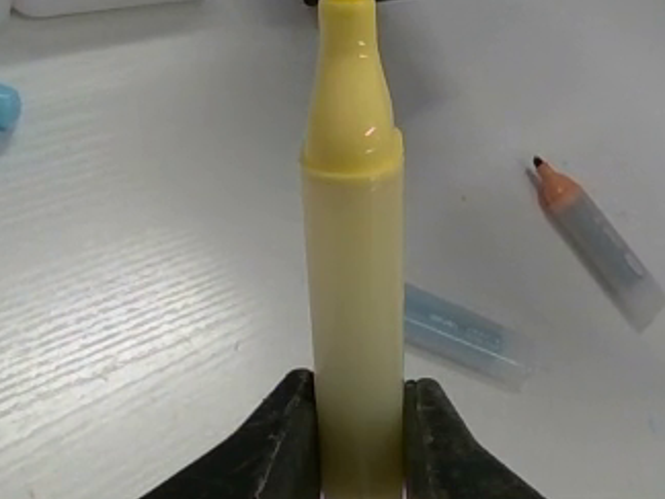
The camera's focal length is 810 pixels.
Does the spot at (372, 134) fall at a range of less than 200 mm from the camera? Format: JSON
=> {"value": true}
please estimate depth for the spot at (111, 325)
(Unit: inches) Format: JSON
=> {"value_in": 11}
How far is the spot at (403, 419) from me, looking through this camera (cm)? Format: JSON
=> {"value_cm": 12}
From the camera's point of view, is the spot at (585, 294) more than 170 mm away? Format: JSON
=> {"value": true}
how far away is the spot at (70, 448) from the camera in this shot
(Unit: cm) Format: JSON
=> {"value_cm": 26}
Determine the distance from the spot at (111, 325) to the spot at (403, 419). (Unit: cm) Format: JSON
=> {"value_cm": 19}
